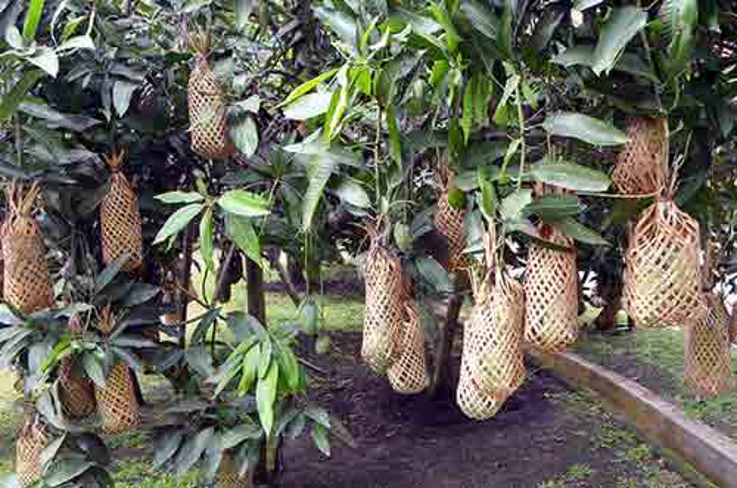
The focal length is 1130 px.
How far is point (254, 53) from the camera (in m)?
3.54
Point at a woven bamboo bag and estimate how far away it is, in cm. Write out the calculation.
Pixel: (382, 307)
Edge pixels: (375, 233), (381, 373)
Size in the image = √((381 − 375)² + (373 − 233)²) = 140 px
Real size ≈ 32.9 cm
Distance from the camera = focal length × real size ÷ size in the image = 1130 × 32.9 ÷ 140 = 265.6 cm
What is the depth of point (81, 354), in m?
3.06
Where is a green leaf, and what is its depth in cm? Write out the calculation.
Pixel: (584, 129)
Edge pixels: (546, 120), (628, 139)
Size in the image = √((628 − 546)² + (139 − 120)²) = 84 px
Real size ≈ 16.8 cm
Distance from the camera = focal length × real size ÷ size in the image = 1130 × 16.8 ÷ 84 = 226.0 cm
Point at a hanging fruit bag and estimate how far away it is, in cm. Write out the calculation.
Pixel: (552, 294)
Edge pixels: (550, 351), (552, 226)
Size in the image = √((552 − 550)² + (351 − 226)²) = 125 px
Real size ≈ 26.3 cm
Distance from the camera = focal length × real size ÷ size in the image = 1130 × 26.3 ÷ 125 = 237.8 cm
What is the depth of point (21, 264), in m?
2.97
